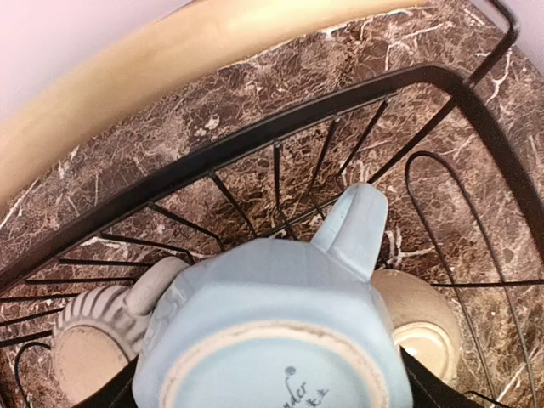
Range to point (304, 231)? ~10 inches
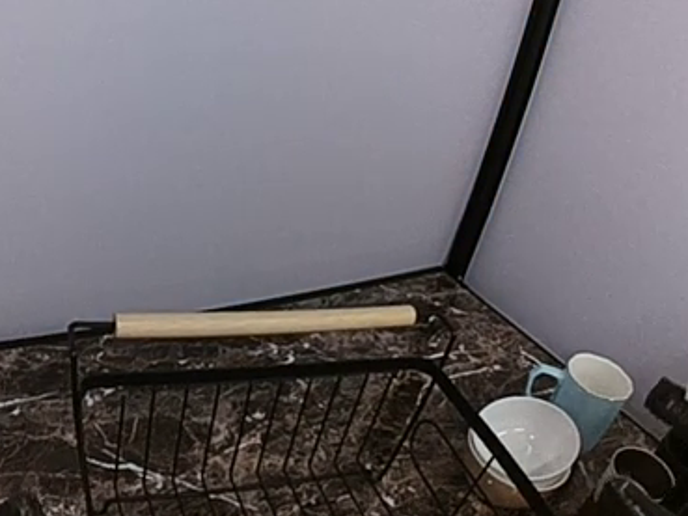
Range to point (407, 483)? ~25 inches
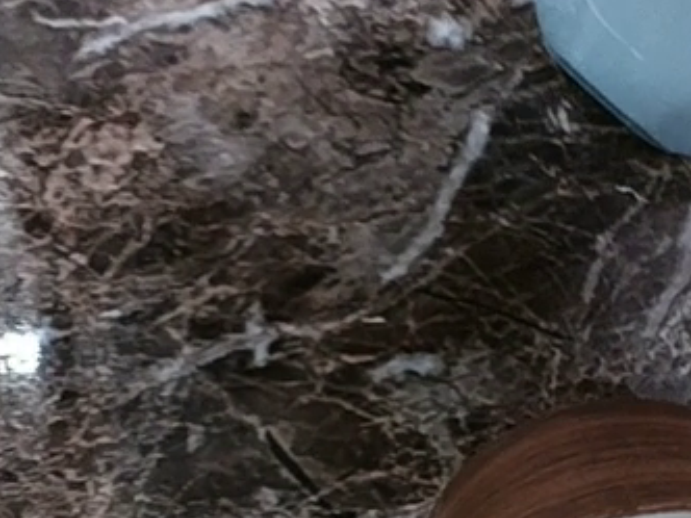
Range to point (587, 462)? ~4 inches
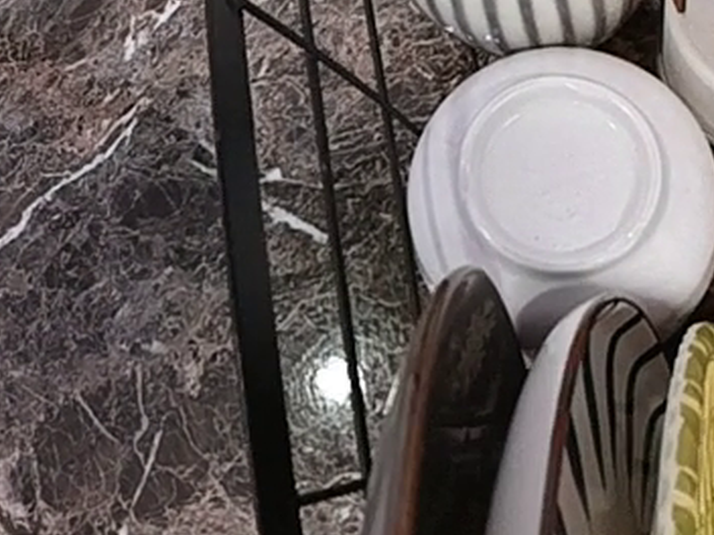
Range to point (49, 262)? ~14 inches
